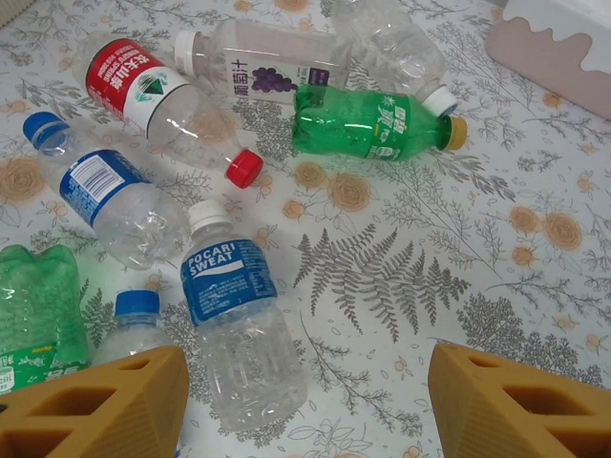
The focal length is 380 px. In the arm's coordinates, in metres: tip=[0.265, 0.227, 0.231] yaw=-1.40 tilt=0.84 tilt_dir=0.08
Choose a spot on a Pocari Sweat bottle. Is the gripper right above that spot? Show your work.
Pocari Sweat bottle: pixel (234, 315)
Spot straight below the gripper: (284, 372)
Offset right in the picture ≈ -0.035 m
Offset up in the picture ≈ 0.038 m
Picture right, in the arm's axes = (cos(yaw), sin(yaw)) = (cos(-1.40), sin(-1.40)) = (0.170, -0.985)
Picture up, in the arm's axes = (-sin(yaw), cos(yaw)) = (0.985, 0.170)
Move = offset right × picture right + offset up × picture up = -0.035 × (0.170, -0.985) + 0.038 × (0.985, 0.170) = (0.031, 0.041) m
Goal = tip + move = (0.265, 0.227) + (0.031, 0.041) = (0.296, 0.268) m
Distance to move = √(0.031² + 0.041²) = 0.051 m
Lined up (within 0.02 m)? 0.051 ≥ 0.02, so no
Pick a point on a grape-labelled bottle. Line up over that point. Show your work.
Grape-labelled bottle: pixel (277, 72)
Spot straight below the gripper: (284, 372)
Offset right in the picture ≈ -0.010 m
Offset up in the picture ≈ 0.253 m
Picture right, in the arm's axes = (cos(yaw), sin(yaw)) = (cos(-1.40), sin(-1.40)) = (0.170, -0.985)
Picture up, in the arm's axes = (-sin(yaw), cos(yaw)) = (0.985, 0.170)
Move = offset right × picture right + offset up × picture up = -0.010 × (0.170, -0.985) + 0.253 × (0.985, 0.170) = (0.248, 0.053) m
Goal = tip + move = (0.265, 0.227) + (0.248, 0.053) = (0.513, 0.280) m
Distance to move = √(0.248² + 0.053²) = 0.254 m
Lined up before moving (within 0.02 m)? 0.254 ≥ 0.02, so no
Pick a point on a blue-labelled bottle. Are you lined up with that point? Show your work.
Blue-labelled bottle: pixel (115, 200)
Spot straight below the gripper: (284, 372)
Offset right in the picture ≈ -0.125 m
Offset up in the picture ≈ 0.117 m
Picture right, in the arm's axes = (cos(yaw), sin(yaw)) = (cos(-1.40), sin(-1.40)) = (0.170, -0.985)
Picture up, in the arm's axes = (-sin(yaw), cos(yaw)) = (0.985, 0.170)
Move = offset right × picture right + offset up × picture up = -0.125 × (0.170, -0.985) + 0.117 × (0.985, 0.170) = (0.094, 0.143) m
Goal = tip + move = (0.265, 0.227) + (0.094, 0.143) = (0.359, 0.370) m
Distance to move = √(0.094² + 0.143²) = 0.171 m
Lined up (within 0.02 m)? 0.171 ≥ 0.02, so no
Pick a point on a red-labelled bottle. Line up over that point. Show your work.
Red-labelled bottle: pixel (143, 91)
Spot straight below the gripper: (284, 372)
Offset right in the picture ≈ -0.115 m
Offset up in the picture ≈ 0.209 m
Picture right, in the arm's axes = (cos(yaw), sin(yaw)) = (cos(-1.40), sin(-1.40)) = (0.170, -0.985)
Picture up, in the arm's axes = (-sin(yaw), cos(yaw)) = (0.985, 0.170)
Move = offset right × picture right + offset up × picture up = -0.115 × (0.170, -0.985) + 0.209 × (0.985, 0.170) = (0.186, 0.149) m
Goal = tip + move = (0.265, 0.227) + (0.186, 0.149) = (0.451, 0.376) m
Distance to move = √(0.186² + 0.149²) = 0.238 m
Lined up before moving (within 0.02 m)? 0.238 ≥ 0.02, so no
